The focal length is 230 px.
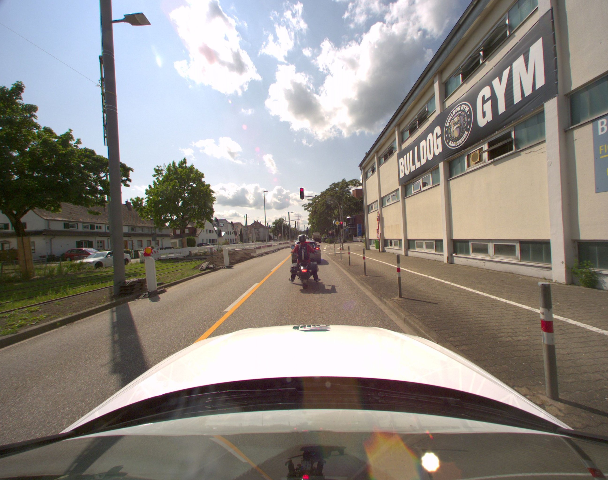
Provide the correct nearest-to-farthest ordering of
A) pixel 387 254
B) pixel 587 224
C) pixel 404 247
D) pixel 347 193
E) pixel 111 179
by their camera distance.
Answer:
pixel 587 224
pixel 111 179
pixel 404 247
pixel 387 254
pixel 347 193

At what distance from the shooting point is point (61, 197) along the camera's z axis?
12.5 metres

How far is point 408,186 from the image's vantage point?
13.4 meters

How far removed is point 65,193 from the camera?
41.6ft

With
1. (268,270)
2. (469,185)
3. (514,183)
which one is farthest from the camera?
(268,270)

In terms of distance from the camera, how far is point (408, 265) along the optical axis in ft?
32.1

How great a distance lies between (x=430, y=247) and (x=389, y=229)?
17.2ft

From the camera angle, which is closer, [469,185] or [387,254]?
[469,185]

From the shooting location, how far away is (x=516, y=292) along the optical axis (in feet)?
15.7

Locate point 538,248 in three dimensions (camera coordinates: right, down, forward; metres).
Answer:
(5.91, 0.25, 5.83)

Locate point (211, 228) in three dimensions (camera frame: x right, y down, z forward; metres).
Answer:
(-29.26, -3.06, 68.86)

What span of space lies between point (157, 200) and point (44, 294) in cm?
1825

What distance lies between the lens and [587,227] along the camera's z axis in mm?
4810

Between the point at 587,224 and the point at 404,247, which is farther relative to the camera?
the point at 404,247

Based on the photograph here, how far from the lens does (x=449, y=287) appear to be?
5.55m

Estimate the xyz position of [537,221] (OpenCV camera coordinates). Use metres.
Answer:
(5.92, -0.44, 5.86)

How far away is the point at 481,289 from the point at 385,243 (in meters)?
13.1

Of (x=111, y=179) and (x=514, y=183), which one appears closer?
(x=514, y=183)

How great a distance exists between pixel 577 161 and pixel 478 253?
12.4 ft

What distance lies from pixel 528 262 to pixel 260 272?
30.6 feet

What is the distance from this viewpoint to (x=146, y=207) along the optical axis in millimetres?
23234

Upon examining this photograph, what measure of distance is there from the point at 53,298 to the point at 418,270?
485 inches

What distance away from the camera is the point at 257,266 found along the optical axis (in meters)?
13.5
